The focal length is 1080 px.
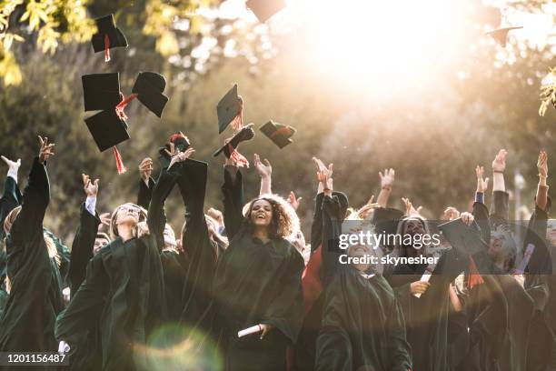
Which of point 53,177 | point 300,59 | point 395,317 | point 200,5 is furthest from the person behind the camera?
point 300,59

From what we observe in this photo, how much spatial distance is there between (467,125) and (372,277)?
20.2 meters

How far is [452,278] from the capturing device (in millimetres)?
8961

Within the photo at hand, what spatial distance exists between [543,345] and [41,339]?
14.8 feet

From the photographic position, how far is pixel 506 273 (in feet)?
30.9

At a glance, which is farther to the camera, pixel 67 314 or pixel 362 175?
pixel 362 175

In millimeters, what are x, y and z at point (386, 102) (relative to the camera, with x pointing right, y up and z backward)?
(2782, 2130, -27734)

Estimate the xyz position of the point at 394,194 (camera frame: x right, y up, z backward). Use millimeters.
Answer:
(3119, -231, -28922)

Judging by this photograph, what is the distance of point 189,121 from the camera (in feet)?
103

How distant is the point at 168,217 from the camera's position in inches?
1125

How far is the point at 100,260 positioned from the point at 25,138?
15.3 metres

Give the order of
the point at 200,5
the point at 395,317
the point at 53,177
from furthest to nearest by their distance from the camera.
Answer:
1. the point at 53,177
2. the point at 200,5
3. the point at 395,317

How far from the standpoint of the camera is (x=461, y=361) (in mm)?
9211

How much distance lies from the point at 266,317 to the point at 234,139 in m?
1.50

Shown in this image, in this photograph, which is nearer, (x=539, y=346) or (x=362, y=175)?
(x=539, y=346)

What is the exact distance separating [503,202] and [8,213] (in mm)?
4659

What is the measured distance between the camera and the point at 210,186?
28609 mm

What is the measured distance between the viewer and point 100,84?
9.61 metres

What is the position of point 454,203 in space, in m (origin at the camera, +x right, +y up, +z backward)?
(4.72, -0.47, -28.94)

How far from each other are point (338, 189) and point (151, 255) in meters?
19.5

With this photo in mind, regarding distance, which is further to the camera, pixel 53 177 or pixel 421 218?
pixel 53 177

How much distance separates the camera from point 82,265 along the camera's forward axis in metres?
9.27

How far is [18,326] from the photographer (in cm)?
959
